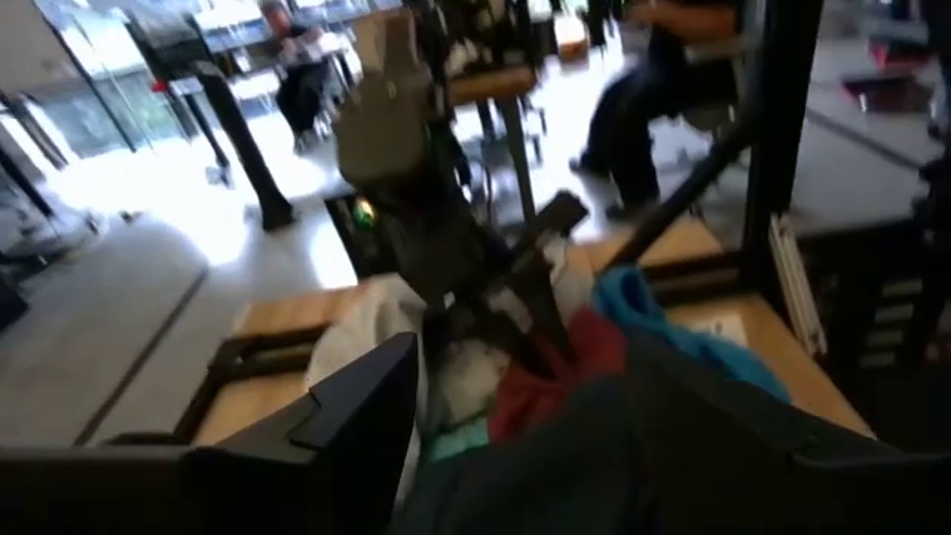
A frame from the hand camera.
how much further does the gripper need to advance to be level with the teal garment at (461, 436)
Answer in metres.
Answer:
0.229 m
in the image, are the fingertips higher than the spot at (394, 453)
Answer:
yes
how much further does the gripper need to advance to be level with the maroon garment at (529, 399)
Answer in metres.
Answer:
0.200 m
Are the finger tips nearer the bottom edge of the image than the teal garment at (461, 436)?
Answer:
no
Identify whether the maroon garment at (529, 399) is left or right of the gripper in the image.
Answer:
right
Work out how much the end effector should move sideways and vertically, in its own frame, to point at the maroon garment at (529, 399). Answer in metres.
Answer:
right by 0.025 m and down by 0.151 m
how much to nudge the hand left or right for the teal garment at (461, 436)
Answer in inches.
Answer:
left by 1.0 in
